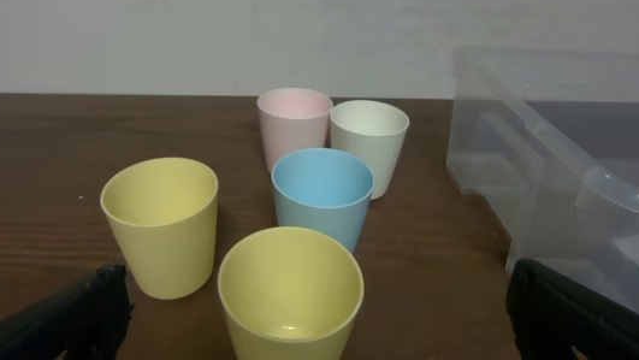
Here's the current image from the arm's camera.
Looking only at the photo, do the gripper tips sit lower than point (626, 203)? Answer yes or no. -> Yes.
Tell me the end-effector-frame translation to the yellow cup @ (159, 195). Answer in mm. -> In the end effector's own frame, reaching the yellow cup @ (159, 195) takes a move of 114 mm to the left, 92 mm down and 176 mm forward.
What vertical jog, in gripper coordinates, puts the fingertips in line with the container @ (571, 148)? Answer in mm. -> The up/down move of the end effector in its own frame that lines it up with the container @ (571, 148) is 38 mm down.
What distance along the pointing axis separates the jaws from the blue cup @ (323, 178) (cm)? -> Along where the gripper points, the separation between its tips and the blue cup @ (323, 178) is 20.6 cm.
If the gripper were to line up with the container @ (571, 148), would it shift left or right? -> From the hand's current position, the container @ (571, 148) is to the right.
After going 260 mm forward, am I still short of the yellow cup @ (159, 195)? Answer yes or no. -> no
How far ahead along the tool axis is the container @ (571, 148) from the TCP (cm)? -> The container @ (571, 148) lies ahead of the gripper tips, along the gripper axis, by 14.8 cm.
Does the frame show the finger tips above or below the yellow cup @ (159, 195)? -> In the frame, the finger tips are below the yellow cup @ (159, 195).
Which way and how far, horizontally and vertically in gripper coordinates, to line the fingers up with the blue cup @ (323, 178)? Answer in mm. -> The sideways and vertical offset from the gripper's axis to the blue cup @ (323, 178) is 10 mm to the right and 95 mm down.
